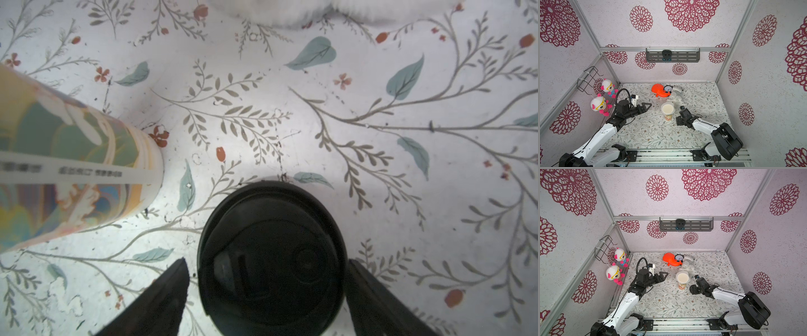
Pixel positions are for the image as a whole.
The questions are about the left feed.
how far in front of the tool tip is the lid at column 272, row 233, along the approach approx. 1.2cm
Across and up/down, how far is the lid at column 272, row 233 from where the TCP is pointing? right by 0.2cm; up by 1.3cm
